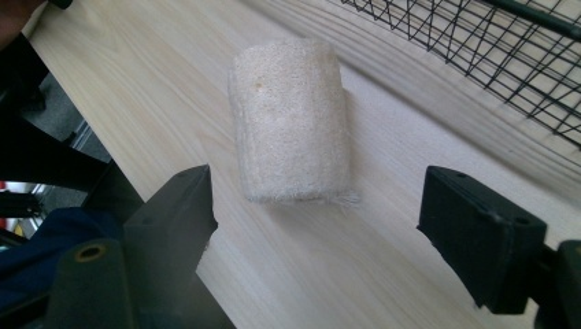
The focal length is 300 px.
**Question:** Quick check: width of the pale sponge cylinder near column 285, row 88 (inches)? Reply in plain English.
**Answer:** The physical width of the pale sponge cylinder near column 285, row 88 comes out to 2.2in.

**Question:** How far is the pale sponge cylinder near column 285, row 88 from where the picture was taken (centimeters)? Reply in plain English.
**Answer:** The z-distance from the camera to the pale sponge cylinder near column 285, row 88 is 14.3cm.

